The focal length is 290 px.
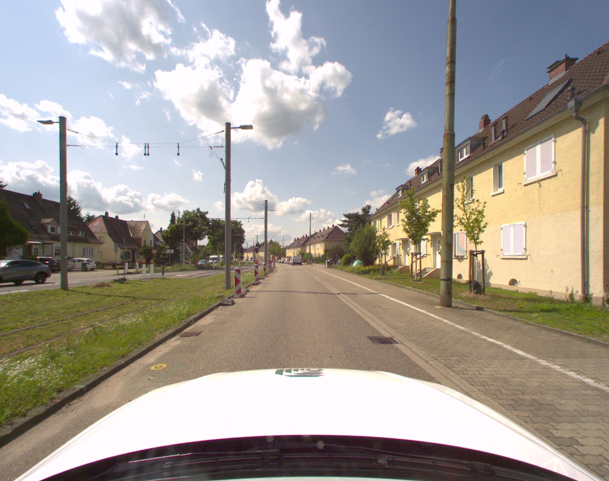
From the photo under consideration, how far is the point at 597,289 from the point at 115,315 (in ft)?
48.0

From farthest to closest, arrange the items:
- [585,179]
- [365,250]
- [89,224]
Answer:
[89,224] → [365,250] → [585,179]

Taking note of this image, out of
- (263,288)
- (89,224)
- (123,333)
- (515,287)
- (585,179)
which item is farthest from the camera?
(89,224)

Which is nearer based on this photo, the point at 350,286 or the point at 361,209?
the point at 350,286

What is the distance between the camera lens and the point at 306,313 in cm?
783

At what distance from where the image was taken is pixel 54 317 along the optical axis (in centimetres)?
812

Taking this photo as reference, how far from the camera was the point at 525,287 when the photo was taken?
11.9m

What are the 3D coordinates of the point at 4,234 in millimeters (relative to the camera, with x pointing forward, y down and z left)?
(26553, -579, 28189)

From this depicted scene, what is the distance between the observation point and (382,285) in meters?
15.3

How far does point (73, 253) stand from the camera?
128 ft

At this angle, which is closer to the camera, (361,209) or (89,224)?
(89,224)

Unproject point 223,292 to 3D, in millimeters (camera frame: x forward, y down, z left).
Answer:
(12681, 2296, 3631)

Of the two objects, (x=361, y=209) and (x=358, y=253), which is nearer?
(x=358, y=253)

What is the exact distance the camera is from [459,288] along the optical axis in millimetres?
12831

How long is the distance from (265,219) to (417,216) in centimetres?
2896

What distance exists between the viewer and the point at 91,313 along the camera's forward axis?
863 cm

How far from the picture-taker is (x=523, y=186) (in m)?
12.3

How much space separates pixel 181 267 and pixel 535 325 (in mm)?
40378

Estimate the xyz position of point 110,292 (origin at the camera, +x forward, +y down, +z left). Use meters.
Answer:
(14.10, 2.58, 9.72)

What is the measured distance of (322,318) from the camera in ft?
23.8

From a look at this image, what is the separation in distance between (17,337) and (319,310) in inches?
276

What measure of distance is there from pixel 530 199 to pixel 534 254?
7.04 ft

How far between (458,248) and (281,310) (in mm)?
12346
